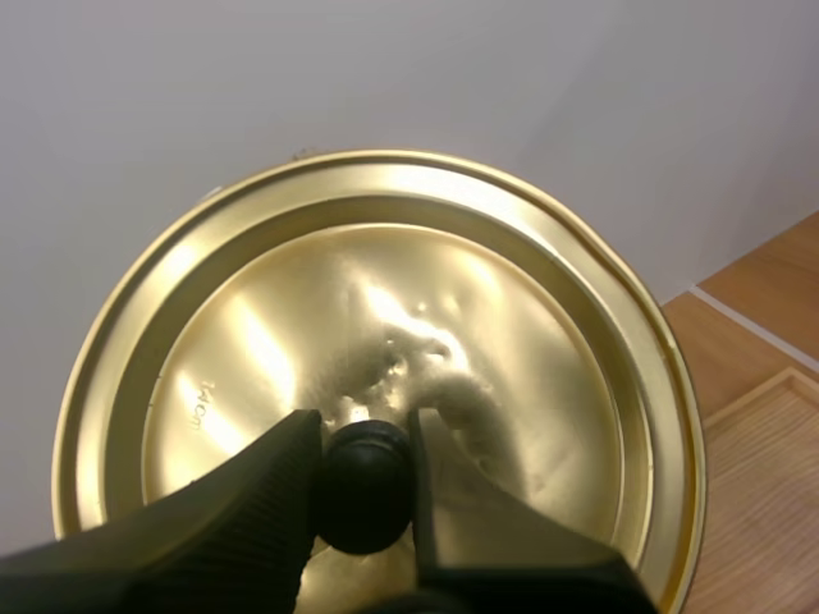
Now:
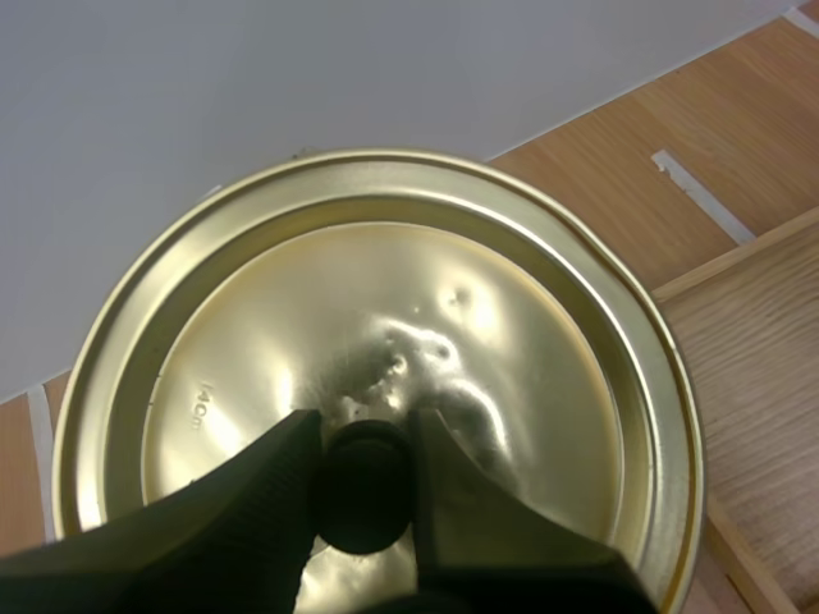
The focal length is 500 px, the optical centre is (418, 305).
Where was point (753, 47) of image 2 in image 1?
[671, 311]
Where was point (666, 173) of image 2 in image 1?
hidden
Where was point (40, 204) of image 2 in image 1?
hidden
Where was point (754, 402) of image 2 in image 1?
hidden
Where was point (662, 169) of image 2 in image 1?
hidden
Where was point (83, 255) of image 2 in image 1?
hidden
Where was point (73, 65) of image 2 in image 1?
hidden
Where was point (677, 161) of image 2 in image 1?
hidden
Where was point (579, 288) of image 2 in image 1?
moved
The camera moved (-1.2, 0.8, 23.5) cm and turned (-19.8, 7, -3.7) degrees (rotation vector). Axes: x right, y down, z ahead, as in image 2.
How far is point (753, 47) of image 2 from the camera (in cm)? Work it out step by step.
Match in image 1: (671, 311)
Lens distortion: small
Corrected for the turn = (671, 311) rotated by (19.8, -7, 3.7) degrees = (613, 151)
Disparity in x = 613 - 753 = -140 px
Pixels from centre = 613 - 418 = 195 px
Depth = (focal length * move right - pixels from centre * move ahead) / disparity = (500 * (-1.2) - 195 * 23.5) / (-140) = (-600 - 4582.5) / (-140) = -5182.5 / (-140) = 37.0 cm
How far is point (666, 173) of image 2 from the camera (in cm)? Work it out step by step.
Match in image 1: hidden, so can't triangulate
Depth ≈ 33.5 cm
